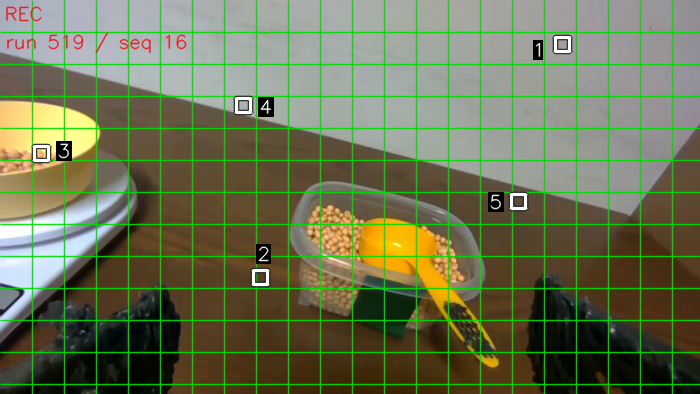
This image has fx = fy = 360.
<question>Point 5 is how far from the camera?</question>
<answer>0.604 metres</answer>
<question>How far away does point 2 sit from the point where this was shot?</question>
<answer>0.316 metres</answer>
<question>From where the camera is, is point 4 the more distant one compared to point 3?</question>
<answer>yes</answer>
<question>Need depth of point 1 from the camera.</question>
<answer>0.536 metres</answer>
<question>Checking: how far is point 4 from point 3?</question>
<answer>0.324 metres</answer>
